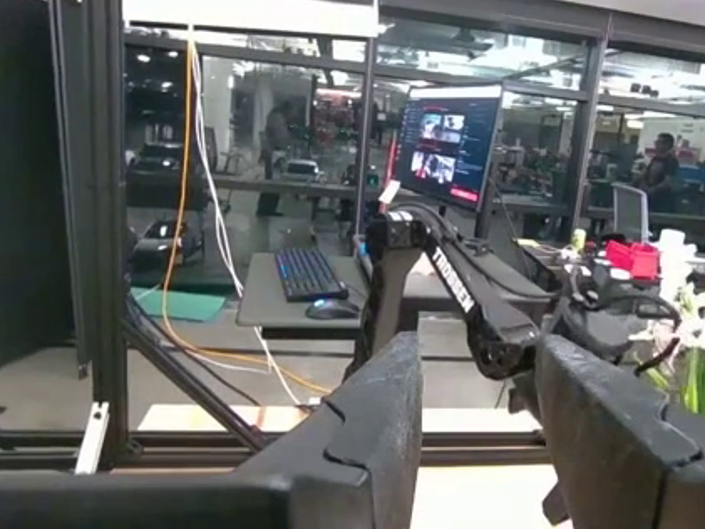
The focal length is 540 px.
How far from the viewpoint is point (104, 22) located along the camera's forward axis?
70.6cm

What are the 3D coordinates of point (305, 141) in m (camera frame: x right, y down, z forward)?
(-0.287, -0.800, 3.605)

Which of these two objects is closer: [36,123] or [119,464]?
[119,464]

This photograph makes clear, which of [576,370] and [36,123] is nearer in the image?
[576,370]

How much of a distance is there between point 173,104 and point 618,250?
275.6 centimetres

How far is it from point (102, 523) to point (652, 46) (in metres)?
4.297

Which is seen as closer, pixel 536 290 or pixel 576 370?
pixel 576 370

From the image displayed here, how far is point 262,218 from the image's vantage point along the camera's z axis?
144.21 inches

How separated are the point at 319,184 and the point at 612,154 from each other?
2130mm

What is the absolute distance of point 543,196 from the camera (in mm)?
3786

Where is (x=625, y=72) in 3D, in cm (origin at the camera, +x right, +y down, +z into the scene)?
(194.2, -137.0, 359.7)

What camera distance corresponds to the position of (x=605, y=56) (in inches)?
140.22

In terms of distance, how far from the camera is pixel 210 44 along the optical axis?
3468 millimetres

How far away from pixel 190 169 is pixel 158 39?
78.6cm

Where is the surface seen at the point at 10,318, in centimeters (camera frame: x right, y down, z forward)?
(-157.1, 25.4, 278.6)

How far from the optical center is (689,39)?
342.0 centimetres

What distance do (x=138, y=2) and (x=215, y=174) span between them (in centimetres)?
107.6

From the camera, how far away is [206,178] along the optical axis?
3.455 m

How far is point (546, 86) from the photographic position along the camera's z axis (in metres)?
3.618

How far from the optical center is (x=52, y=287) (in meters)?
2.929

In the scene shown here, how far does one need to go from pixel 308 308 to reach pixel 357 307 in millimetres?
121

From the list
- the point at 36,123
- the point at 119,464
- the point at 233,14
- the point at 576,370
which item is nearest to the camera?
the point at 576,370

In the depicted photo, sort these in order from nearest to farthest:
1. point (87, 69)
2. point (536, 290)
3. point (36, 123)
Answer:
point (87, 69), point (536, 290), point (36, 123)
